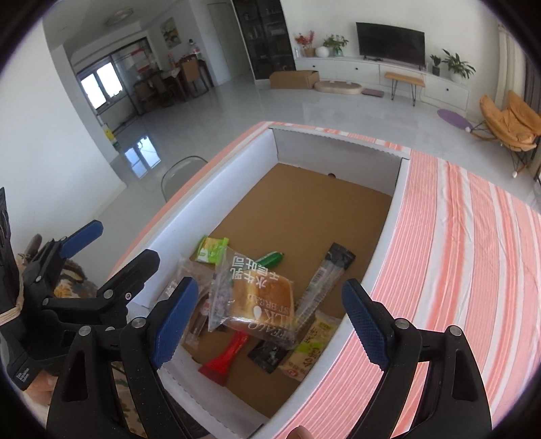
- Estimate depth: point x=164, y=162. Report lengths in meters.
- 1.970 meters
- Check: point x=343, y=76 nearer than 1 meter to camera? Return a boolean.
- false
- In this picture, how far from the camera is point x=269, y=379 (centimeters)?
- 22.6 centimeters
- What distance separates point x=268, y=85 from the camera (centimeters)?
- 274.4 centimeters
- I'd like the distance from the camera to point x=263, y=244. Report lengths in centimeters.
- 36.3 centimeters
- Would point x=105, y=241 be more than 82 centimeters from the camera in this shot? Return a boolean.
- true
